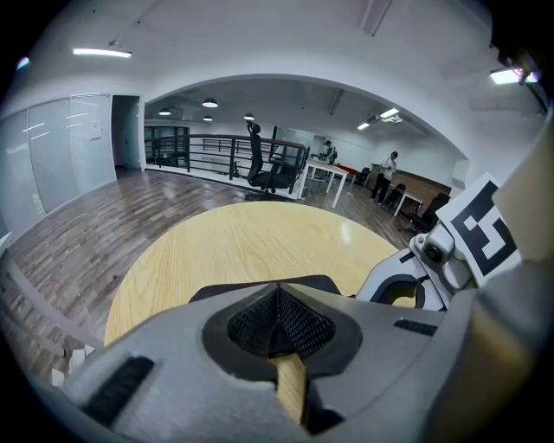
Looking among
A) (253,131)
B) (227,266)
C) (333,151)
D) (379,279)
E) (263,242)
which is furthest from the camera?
(333,151)

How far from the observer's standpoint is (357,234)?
13.14 inches

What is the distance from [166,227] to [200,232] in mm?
1423

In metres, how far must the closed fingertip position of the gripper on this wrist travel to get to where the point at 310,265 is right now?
0.117

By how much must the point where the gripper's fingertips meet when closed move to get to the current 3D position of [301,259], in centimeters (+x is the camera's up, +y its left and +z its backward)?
(-1.6, -3.5, -11.2)

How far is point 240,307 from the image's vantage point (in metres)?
0.064

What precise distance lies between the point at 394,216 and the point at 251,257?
448.9cm

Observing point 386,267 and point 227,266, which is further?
point 227,266

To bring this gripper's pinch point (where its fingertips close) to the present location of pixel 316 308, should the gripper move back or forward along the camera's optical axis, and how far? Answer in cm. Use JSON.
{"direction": "back", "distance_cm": 4.7}

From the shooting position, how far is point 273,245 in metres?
0.240

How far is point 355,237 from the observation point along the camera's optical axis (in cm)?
31.6

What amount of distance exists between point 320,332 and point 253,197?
2.189 meters

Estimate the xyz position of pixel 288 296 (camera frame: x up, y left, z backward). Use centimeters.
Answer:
(-5.4, -0.8, -8.5)

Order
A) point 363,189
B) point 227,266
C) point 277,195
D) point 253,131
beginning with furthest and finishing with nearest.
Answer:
point 363,189 > point 277,195 > point 253,131 > point 227,266

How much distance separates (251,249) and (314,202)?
256.9 cm

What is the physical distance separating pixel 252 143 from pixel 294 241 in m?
1.647

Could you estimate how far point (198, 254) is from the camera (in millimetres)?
185

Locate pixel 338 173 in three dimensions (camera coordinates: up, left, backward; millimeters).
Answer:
(840, -1113, -2162)

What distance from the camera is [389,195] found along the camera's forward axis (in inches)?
137.39

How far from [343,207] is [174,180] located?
150.41 inches

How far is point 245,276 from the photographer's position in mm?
173

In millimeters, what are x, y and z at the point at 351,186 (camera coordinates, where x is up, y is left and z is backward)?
(1448, -3228, -5122)

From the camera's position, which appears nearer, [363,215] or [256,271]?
[256,271]

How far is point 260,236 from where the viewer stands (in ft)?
0.836

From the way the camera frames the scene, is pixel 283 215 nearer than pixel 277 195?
Yes

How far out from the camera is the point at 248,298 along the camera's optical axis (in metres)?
0.075

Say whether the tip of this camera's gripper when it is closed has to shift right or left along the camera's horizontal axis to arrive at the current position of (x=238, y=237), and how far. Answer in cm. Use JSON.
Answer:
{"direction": "left", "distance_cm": 8.1}
